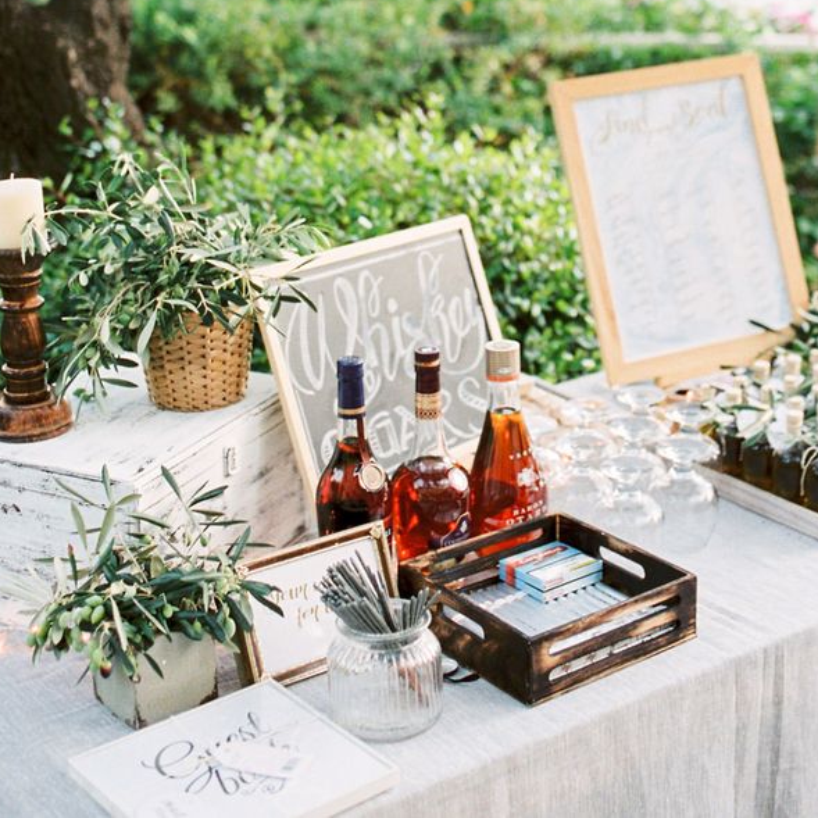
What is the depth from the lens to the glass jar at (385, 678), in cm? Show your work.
Opposite edges: (338, 619), (428, 729)
True size across the line of sight ≈ 13.3 cm
Size in the image = √((428 − 338)² + (729 − 619)²) = 142 px
Focal length ≈ 1280 px
Distance = focal length × true size ÷ size in the image = 1280 × 13.3 ÷ 142 = 119.9 cm
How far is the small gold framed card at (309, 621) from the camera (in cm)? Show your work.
Opposite edges: (382, 522), (242, 684)
True size across the line of sight ≈ 22.0 cm
Size in the image = √((382 − 242)² + (684 − 522)²) = 214 px
Distance = focal length × true size ÷ size in the image = 1280 × 22.0 ÷ 214 = 131.6 cm
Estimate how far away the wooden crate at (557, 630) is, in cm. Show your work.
Opposite edges: (445, 653), (684, 567)
True size across the line of sight ≈ 26.2 cm
Size in the image = √((684 − 445)² + (653 − 567)²) = 254 px
Distance = focal length × true size ÷ size in the image = 1280 × 26.2 ÷ 254 = 132.0 cm
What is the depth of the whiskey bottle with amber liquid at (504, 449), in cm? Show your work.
Opposite edges: (509, 339), (509, 527)
True size across the line of sight ≈ 22.5 cm
Size in the image = 527 − 339 = 188 px
Distance = focal length × true size ÷ size in the image = 1280 × 22.5 ÷ 188 = 153.2 cm
